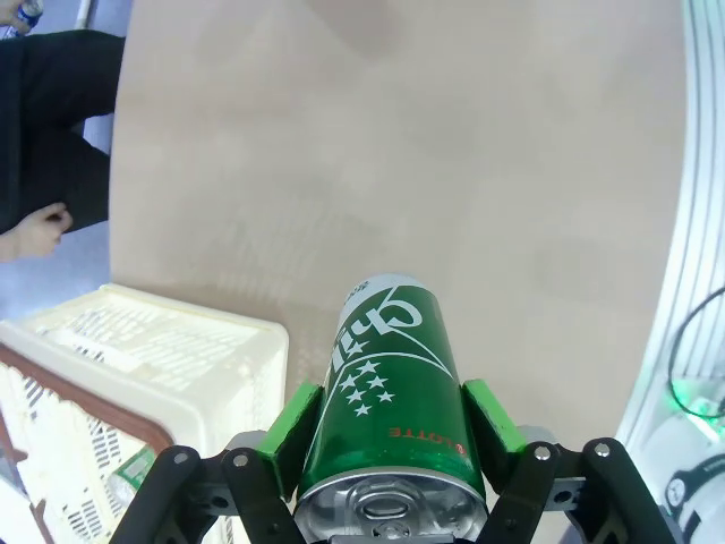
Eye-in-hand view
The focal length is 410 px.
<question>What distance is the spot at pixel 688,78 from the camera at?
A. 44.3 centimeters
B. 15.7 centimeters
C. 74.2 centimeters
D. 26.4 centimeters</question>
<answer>D. 26.4 centimeters</answer>
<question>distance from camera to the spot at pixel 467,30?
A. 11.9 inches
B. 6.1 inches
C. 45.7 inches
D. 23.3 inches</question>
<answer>A. 11.9 inches</answer>
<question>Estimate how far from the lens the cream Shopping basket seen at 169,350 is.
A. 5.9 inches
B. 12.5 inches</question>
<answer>B. 12.5 inches</answer>
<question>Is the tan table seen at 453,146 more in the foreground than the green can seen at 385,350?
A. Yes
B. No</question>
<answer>B. No</answer>
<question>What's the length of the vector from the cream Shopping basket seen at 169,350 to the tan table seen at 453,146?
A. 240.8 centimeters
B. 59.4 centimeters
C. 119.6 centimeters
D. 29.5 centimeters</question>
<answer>D. 29.5 centimeters</answer>
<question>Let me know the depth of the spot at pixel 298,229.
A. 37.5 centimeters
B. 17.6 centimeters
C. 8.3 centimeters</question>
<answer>A. 37.5 centimeters</answer>
